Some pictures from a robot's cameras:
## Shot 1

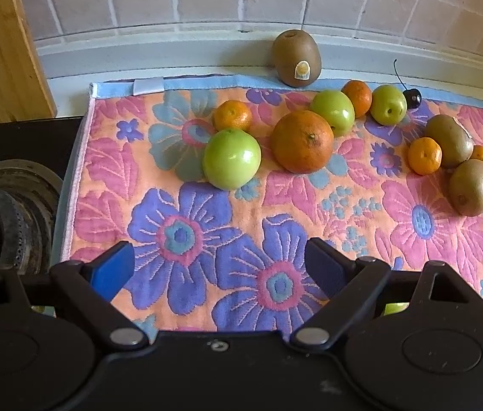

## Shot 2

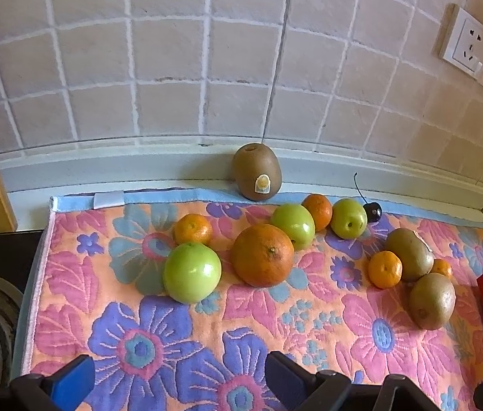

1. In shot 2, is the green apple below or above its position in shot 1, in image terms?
Below.
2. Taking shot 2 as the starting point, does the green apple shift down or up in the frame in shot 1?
Up.
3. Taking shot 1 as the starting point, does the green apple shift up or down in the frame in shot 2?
Down.
